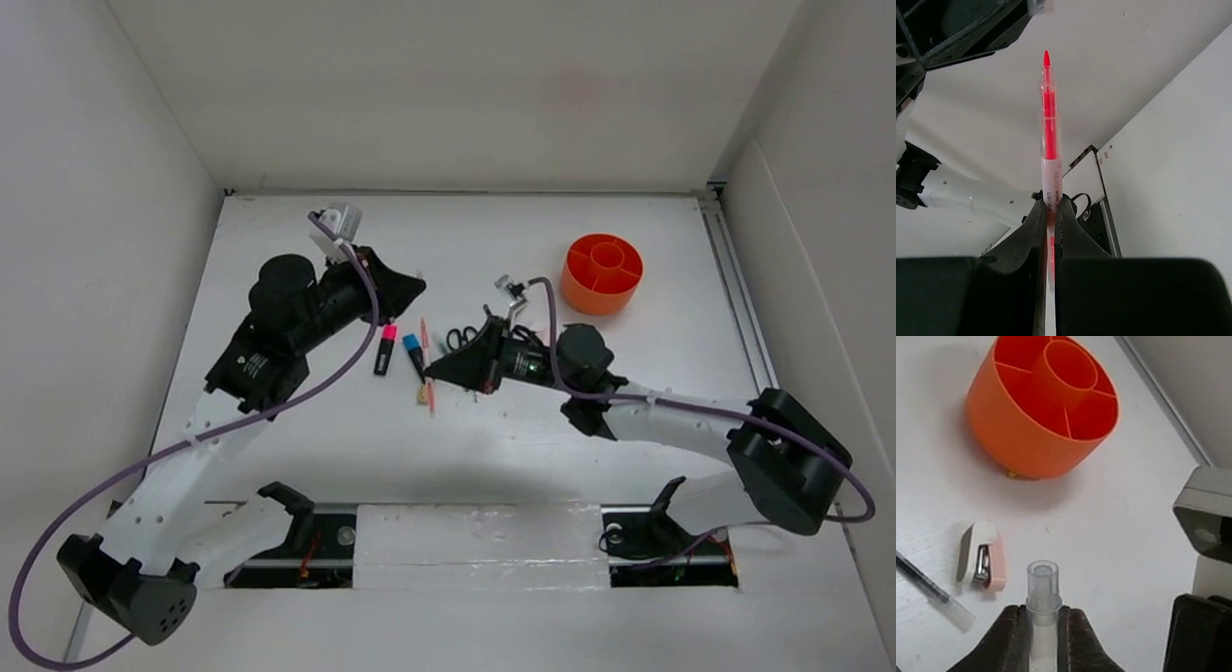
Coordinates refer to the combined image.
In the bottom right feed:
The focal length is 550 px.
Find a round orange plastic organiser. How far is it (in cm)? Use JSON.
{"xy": [1041, 403], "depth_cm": 54.3}
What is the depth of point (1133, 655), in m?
0.582
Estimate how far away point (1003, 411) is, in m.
0.522
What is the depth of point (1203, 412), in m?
0.846
